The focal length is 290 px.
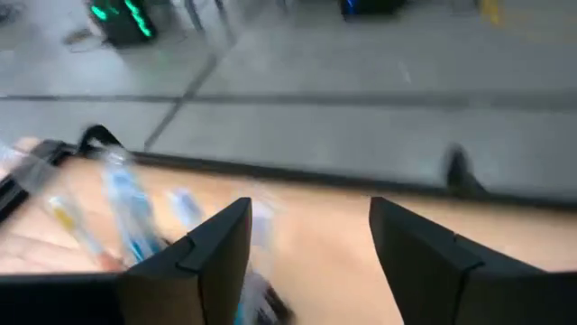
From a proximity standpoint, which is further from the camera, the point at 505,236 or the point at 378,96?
the point at 378,96

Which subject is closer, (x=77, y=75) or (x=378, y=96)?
(x=378, y=96)

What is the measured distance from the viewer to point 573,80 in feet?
5.252

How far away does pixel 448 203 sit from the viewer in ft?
1.160

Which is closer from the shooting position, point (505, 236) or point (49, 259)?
point (505, 236)

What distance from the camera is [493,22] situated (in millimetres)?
2134

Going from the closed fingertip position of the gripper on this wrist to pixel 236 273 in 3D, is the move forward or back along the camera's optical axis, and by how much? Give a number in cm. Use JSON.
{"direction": "back", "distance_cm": 2.6}

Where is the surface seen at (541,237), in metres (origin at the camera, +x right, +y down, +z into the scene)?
(0.270, 0.083, 0.308)

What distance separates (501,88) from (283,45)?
163.4cm

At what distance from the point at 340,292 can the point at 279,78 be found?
6.625ft

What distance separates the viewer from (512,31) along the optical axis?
2.014m

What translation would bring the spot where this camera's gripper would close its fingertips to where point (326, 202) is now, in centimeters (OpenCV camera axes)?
(4.2, 3.8, 28.0)

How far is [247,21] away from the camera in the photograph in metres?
3.008

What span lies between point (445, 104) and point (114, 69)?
2.929 m

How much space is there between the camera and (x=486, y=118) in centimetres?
154.7

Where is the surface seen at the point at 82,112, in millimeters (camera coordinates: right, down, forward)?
(-1692, -394, 2402)

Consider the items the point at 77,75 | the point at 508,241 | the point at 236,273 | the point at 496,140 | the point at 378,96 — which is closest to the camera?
the point at 236,273

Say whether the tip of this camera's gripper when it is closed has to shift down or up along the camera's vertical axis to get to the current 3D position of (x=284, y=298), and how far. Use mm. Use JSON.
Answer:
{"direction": "down", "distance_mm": 132}

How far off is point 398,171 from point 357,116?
474mm

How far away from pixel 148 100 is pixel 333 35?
5.289 feet

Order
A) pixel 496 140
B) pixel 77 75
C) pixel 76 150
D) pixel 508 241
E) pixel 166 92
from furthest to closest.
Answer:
pixel 77 75, pixel 166 92, pixel 496 140, pixel 76 150, pixel 508 241

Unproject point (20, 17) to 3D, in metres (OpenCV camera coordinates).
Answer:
(-4.262, -2.274, 4.657)

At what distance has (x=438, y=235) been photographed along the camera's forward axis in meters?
0.075

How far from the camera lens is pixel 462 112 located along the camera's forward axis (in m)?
1.612

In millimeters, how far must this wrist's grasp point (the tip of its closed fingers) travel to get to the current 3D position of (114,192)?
201

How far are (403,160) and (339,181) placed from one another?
3.910ft

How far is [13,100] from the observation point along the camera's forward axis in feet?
9.148
